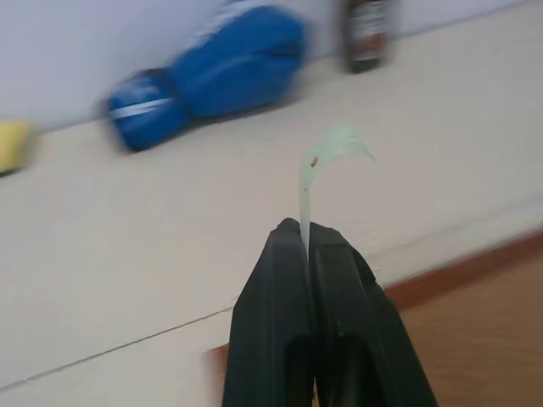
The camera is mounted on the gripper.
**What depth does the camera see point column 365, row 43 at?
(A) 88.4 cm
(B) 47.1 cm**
(B) 47.1 cm

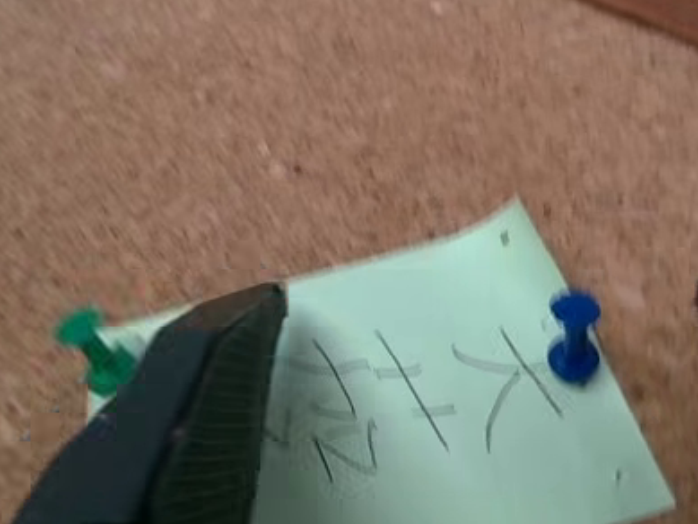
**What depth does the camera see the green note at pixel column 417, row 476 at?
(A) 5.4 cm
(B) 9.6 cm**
(B) 9.6 cm

